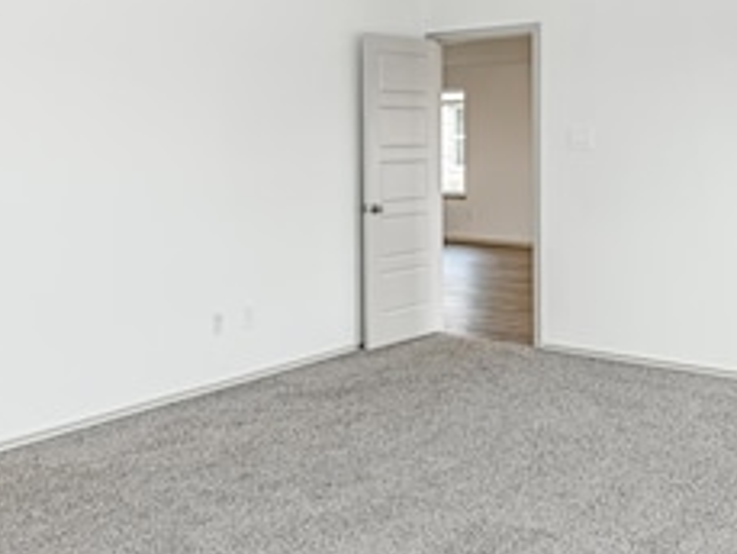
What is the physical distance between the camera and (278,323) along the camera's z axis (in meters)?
5.71

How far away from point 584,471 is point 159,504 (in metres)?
1.66

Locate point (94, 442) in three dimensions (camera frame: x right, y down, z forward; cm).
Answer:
(-120, 70, 442)

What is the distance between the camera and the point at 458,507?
373 cm

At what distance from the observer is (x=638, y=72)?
18.7 feet

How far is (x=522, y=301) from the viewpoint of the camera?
8083 mm

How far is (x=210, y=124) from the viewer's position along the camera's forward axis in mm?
5139

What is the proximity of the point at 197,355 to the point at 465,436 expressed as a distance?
1.48 meters

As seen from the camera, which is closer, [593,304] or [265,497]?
[265,497]

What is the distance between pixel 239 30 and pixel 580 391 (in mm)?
2632

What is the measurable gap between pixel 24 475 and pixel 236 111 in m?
2.20

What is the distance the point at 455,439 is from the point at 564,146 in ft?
7.54

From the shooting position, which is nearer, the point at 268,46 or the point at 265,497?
the point at 265,497

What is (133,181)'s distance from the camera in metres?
4.74

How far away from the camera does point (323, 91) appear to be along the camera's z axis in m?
5.86

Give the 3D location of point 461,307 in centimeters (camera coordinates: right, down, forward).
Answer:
(72, 20, 782)

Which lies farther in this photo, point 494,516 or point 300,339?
point 300,339

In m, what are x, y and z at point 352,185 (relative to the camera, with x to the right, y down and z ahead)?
(-0.11, -0.59, 6.17)

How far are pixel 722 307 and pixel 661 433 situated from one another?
1.27 metres

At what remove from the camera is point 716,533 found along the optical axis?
11.5 ft

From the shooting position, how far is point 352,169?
20.2 feet
